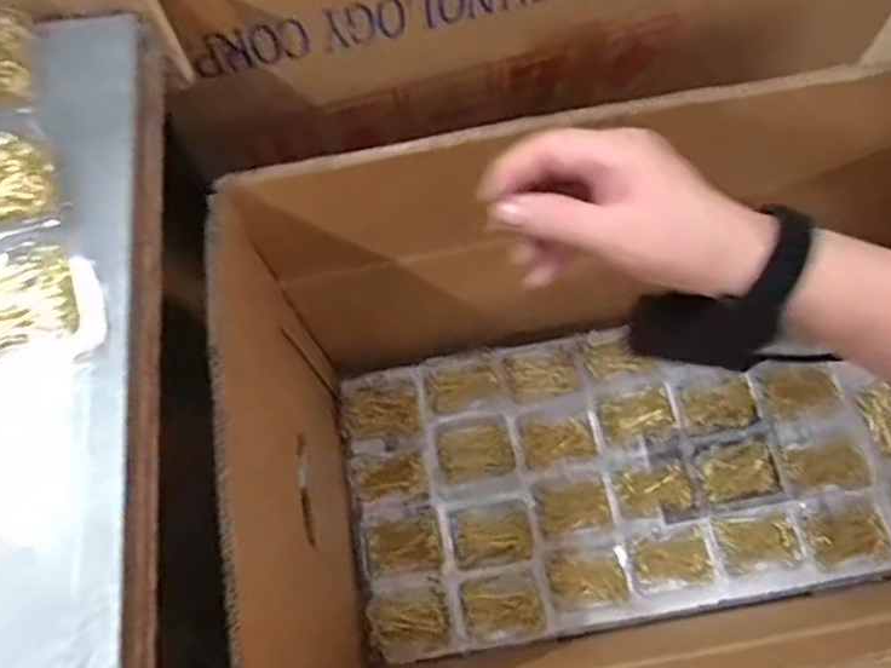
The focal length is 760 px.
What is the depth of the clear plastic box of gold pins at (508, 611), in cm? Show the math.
Opposite edges: (461, 607), (544, 607)
Actual size ≈ 7.8 cm
Size in the image = 544 − 461 = 83 px
Distance from the camera = focal length × actual size ÷ size in the image = 760 × 7.8 ÷ 83 = 71.4 cm
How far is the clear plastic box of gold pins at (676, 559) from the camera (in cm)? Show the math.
Opposite edges: (631, 567), (710, 552)
Actual size ≈ 7.8 cm
Size in the image = √((710 − 631)² + (567 − 552)²) = 80 px
Distance from the camera = focal length × actual size ÷ size in the image = 760 × 7.8 ÷ 80 = 74.1 cm
